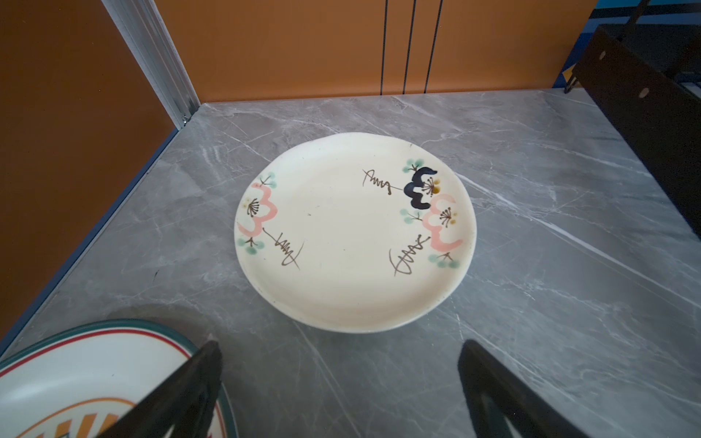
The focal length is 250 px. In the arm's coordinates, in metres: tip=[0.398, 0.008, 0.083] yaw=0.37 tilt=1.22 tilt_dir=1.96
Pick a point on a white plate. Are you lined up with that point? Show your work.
White plate: at (354, 254)
Spot straight below the gripper: (348, 390)
Offset right in the picture ≈ 0.007 m
Offset up in the picture ≈ 0.084 m
Picture right, in the arm's axes = (cos(yaw), sin(yaw)) = (cos(0.37), sin(0.37)) = (0.932, 0.362)
Picture up, in the arm's axes = (-sin(yaw), cos(yaw)) = (-0.362, 0.932)
Move = offset right · picture right + offset up · picture up = 0.007 · (0.932, 0.362) + 0.084 · (-0.362, 0.932) = (-0.024, 0.081) m
Goal = tip + move = (0.398, 0.008) + (-0.024, 0.081) = (0.374, 0.089) m
Distance to move = √((-0.024)² + 0.081²) = 0.084 m
Lined up (within 0.02 m)? 0.084 ≥ 0.02, so no
